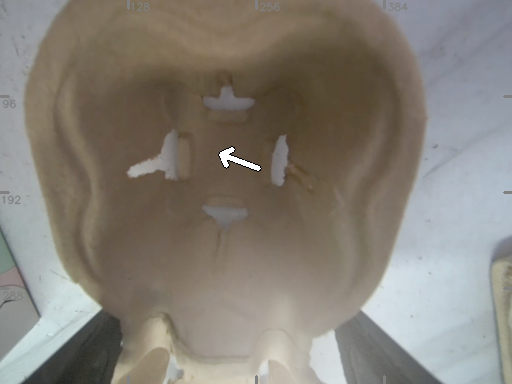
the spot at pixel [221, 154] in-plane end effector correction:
0.000 meters to the left; 0.046 meters up
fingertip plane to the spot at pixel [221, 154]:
0.040 meters
